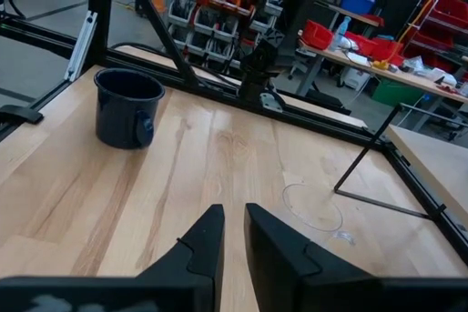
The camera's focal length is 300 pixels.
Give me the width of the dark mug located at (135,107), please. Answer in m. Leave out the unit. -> 0.084
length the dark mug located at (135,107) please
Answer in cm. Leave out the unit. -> 12.6
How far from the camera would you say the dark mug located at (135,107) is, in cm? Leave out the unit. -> 40.0
